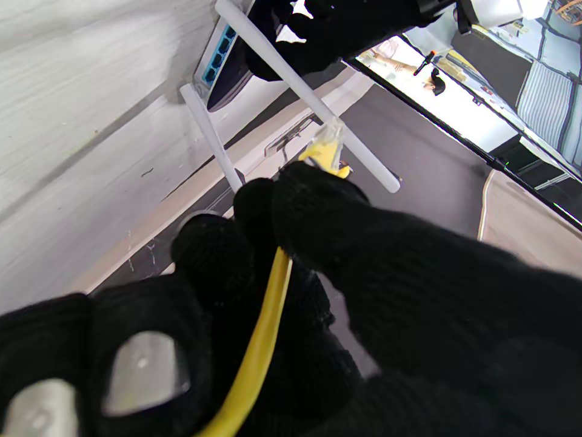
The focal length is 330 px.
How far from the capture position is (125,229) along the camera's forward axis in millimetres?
445

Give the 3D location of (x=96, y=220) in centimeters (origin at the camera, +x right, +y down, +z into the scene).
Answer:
(-21.2, 0.2, 34.0)

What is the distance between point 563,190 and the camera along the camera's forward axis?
416.5cm

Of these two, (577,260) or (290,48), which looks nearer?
(290,48)

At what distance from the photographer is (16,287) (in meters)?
0.284

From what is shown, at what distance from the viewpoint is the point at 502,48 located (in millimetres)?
1737

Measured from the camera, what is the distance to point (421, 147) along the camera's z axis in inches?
37.11

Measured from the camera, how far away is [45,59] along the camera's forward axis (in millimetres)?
158

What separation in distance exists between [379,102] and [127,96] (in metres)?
0.875

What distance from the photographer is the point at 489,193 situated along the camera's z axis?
3.104 feet

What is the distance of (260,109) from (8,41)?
0.538m

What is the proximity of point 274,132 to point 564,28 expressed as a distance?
2.321m

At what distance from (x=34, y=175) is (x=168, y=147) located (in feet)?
0.596

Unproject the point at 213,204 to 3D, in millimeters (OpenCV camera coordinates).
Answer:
(-135, -23, 559)

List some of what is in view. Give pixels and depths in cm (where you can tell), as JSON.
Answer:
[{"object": "blue ports", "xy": [217, 54], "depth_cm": 29.6}, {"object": "yellow Ethernet cable", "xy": [256, 358]}]

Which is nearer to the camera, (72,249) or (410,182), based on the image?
(72,249)

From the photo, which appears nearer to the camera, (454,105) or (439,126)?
(439,126)

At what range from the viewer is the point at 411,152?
2.983ft
